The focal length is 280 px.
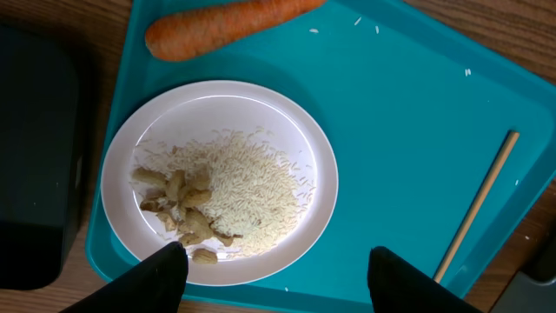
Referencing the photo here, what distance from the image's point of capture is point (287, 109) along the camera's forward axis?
0.712 feet

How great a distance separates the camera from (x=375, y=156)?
261 millimetres

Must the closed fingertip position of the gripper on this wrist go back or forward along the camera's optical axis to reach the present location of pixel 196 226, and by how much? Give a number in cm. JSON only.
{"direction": "forward", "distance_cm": 12.7}

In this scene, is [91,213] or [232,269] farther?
[232,269]

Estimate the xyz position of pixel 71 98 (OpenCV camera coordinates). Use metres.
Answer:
(-0.147, -0.042, 0.198)

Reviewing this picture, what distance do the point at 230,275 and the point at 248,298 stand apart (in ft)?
0.15

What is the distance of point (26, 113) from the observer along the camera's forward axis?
0.649 ft

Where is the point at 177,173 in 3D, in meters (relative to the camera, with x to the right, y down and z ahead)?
(-0.080, 0.013, 0.224)

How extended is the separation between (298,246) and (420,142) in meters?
0.15

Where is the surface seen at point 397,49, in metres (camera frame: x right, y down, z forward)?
(0.096, -0.087, 0.226)

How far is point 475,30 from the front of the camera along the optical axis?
9.18 inches

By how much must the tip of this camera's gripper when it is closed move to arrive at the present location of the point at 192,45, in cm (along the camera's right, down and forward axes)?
(-5.3, -10.3, 8.0)

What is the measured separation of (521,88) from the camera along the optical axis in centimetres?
25.4

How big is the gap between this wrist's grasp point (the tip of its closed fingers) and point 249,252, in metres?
0.19

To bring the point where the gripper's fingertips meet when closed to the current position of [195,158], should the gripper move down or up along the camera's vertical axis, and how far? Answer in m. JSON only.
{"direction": "up", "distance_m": 0.033}

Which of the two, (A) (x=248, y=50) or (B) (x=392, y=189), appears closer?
(A) (x=248, y=50)

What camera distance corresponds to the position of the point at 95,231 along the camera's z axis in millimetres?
229

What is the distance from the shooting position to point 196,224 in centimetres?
22.2

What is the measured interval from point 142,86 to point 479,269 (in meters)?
0.40

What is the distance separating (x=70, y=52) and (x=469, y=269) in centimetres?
44.4

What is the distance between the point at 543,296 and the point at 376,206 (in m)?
0.26

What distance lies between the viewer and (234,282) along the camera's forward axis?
26.5 centimetres

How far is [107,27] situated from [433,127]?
0.904 ft

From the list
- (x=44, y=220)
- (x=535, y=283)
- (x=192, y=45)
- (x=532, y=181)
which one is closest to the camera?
(x=192, y=45)

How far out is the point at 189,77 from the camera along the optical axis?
206 mm

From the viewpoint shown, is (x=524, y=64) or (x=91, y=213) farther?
(x=524, y=64)

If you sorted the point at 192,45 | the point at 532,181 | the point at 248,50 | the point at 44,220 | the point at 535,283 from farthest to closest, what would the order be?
the point at 535,283 → the point at 532,181 → the point at 44,220 → the point at 248,50 → the point at 192,45
